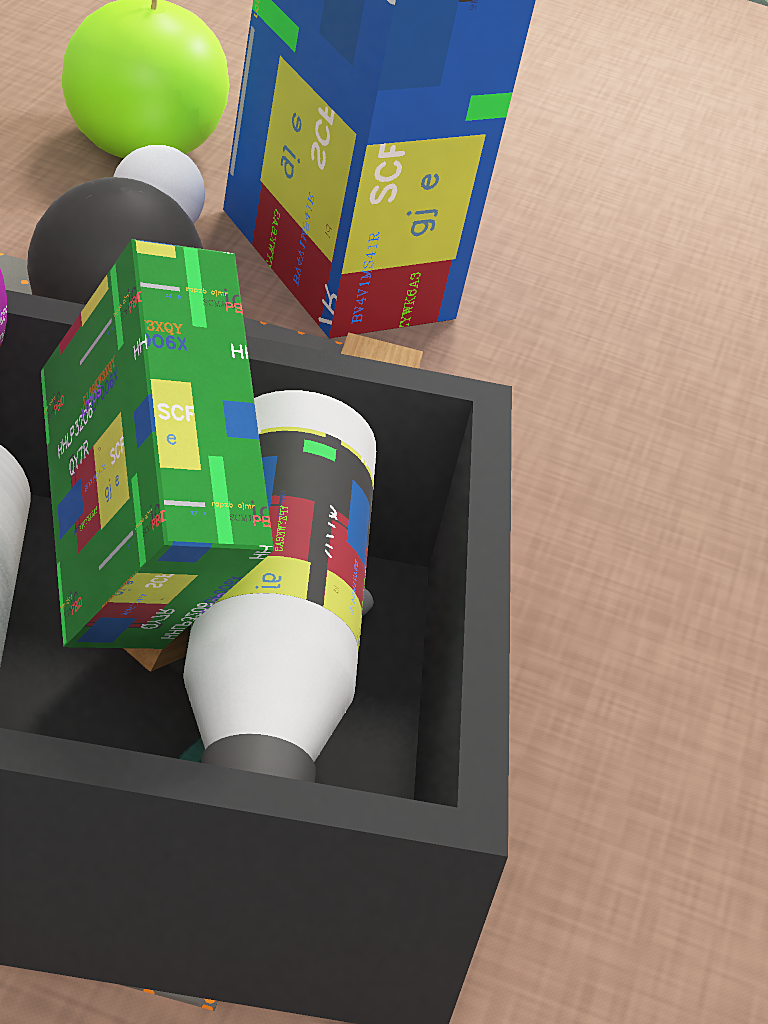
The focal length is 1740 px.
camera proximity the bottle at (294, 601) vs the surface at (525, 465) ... bottle at (294, 601)
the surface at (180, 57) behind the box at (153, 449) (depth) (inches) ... 12.9
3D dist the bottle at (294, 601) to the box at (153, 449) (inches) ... 2.4
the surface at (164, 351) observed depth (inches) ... 17.3
